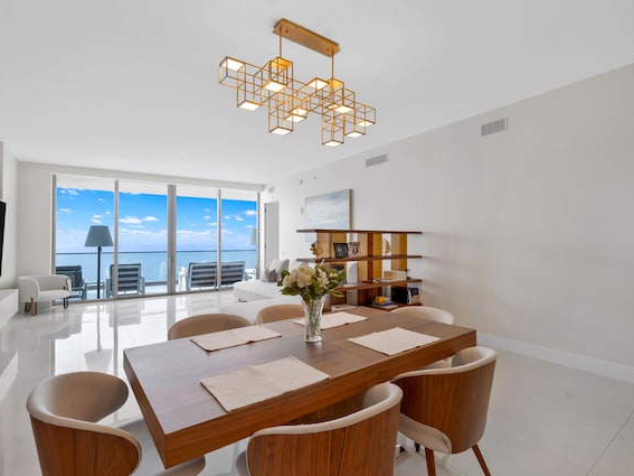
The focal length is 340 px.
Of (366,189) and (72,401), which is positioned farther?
(366,189)

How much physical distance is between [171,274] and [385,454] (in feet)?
25.1

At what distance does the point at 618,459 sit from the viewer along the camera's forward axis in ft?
6.65

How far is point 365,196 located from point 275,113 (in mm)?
2534

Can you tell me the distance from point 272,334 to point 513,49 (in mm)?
2906

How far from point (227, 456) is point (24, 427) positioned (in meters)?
1.51

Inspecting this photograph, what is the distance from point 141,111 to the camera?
4028 millimetres

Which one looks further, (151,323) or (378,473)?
(151,323)

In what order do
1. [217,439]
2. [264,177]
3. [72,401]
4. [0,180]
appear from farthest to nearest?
[264,177] > [0,180] > [72,401] > [217,439]

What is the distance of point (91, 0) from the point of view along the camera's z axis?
2.21 m

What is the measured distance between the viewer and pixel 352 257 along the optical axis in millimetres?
4093

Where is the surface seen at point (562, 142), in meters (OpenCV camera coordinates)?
(2.53, -0.98, 3.53)

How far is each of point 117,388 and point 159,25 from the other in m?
2.39

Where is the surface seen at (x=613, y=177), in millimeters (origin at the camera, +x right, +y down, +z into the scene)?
(2763, -562, 3198)

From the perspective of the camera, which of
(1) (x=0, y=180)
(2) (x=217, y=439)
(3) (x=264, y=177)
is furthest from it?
(3) (x=264, y=177)

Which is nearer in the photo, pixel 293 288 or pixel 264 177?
pixel 293 288

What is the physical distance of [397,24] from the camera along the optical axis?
2468 millimetres

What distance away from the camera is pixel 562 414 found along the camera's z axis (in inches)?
99.6

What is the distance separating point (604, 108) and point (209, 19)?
359 centimetres

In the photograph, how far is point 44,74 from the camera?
3.15 m

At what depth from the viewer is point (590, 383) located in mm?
3077

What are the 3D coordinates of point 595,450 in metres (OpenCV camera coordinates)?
(1.71, 1.31, 2.11)

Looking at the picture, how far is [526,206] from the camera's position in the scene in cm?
380
